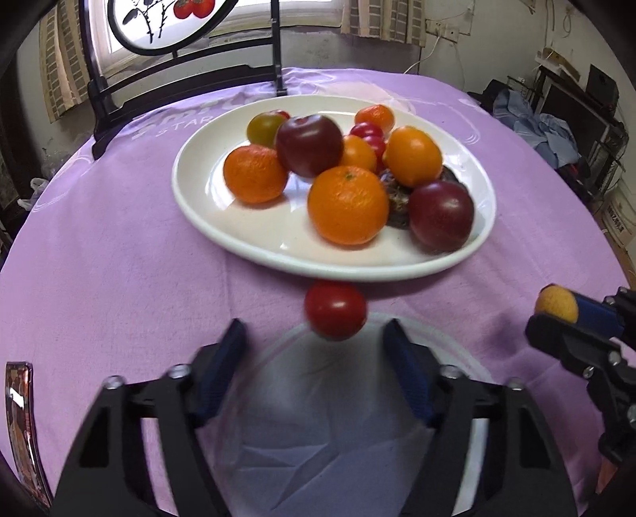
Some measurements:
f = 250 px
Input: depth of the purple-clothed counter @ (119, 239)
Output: 15.3 centimeters
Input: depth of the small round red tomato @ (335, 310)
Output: 10.2 centimeters
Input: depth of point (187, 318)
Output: 12.0 centimeters
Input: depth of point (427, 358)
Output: 8.2 centimeters
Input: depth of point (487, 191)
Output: 14.5 centimeters
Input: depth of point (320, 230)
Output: 13.1 centimeters
